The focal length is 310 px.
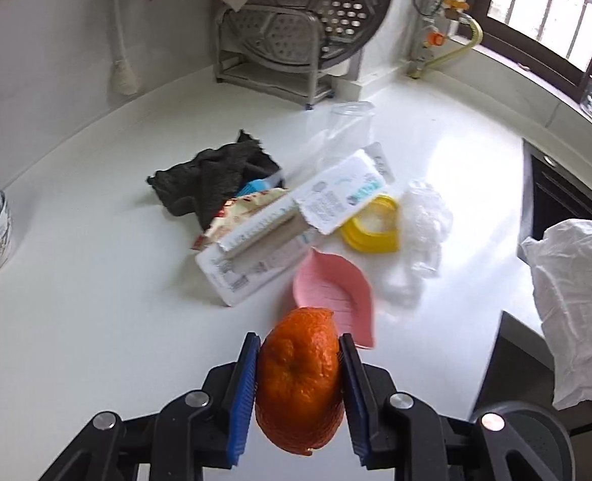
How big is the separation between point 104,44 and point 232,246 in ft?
1.25

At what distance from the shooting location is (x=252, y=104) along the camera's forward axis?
1.595 feet

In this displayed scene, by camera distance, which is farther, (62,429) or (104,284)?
(104,284)

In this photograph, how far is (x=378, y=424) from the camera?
0.225 feet

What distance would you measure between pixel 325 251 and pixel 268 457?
191 millimetres

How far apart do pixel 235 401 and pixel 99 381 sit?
0.20 m

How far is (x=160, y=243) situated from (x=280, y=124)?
262 millimetres

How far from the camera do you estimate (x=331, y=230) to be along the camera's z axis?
0.28 m

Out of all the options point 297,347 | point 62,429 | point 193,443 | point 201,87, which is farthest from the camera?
point 201,87

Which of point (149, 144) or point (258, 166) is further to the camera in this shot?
point (149, 144)

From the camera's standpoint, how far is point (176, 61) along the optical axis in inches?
17.75

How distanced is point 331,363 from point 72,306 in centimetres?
26.5

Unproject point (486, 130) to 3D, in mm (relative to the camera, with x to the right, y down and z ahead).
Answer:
(404, -244, 541)

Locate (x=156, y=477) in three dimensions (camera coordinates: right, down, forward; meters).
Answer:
(-0.029, 0.047, 0.044)

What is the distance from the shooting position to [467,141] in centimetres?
48.6

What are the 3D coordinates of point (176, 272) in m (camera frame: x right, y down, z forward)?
(-0.111, 0.028, 0.271)

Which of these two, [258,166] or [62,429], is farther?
[258,166]

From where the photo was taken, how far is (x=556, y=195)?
0.52 metres

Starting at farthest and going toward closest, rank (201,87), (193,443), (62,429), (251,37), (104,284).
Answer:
(201,87) > (251,37) > (104,284) > (62,429) > (193,443)

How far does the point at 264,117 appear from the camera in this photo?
45.7 centimetres

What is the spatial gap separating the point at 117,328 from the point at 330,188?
23.7cm

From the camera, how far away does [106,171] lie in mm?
361

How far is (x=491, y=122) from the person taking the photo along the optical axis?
0.57 meters
